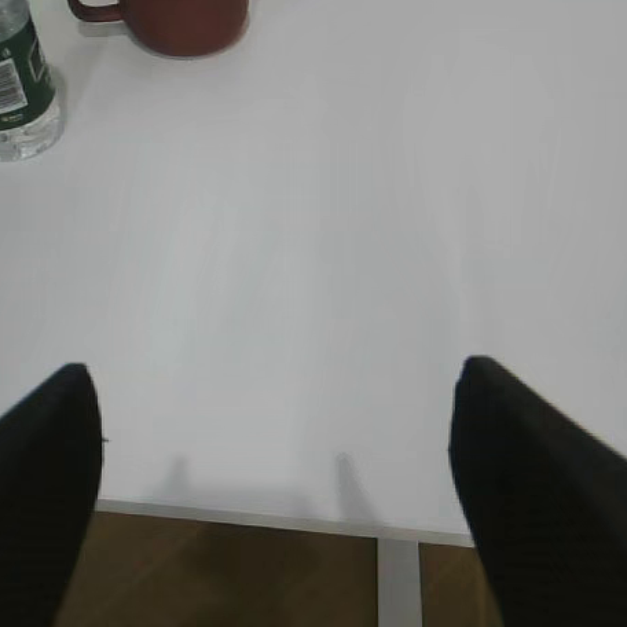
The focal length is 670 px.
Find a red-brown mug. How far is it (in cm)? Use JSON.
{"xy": [184, 11], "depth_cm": 37.3}
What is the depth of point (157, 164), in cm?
34.5
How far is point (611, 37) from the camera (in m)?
0.42
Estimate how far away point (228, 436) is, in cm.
25.5
